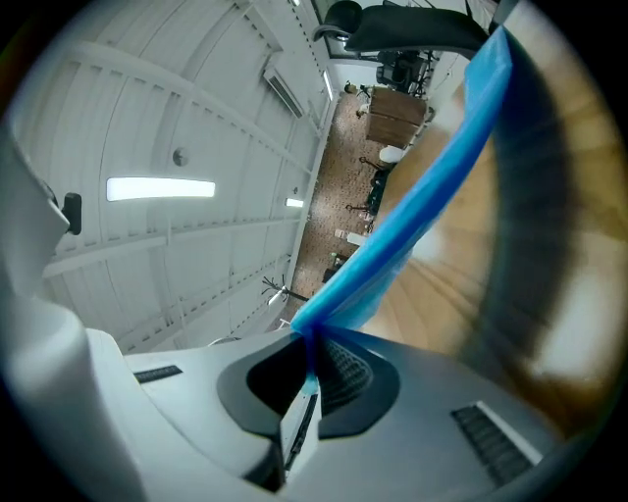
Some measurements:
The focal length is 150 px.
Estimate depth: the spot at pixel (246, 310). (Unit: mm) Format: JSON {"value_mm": 3835}
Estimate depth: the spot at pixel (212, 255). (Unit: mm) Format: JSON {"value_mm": 2259}
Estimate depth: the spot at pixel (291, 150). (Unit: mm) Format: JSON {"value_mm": 3320}
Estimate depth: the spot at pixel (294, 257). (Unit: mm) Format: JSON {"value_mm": 5483}
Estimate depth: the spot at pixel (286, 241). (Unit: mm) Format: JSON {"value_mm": 4985}
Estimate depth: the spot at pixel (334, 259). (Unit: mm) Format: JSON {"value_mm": 5085}
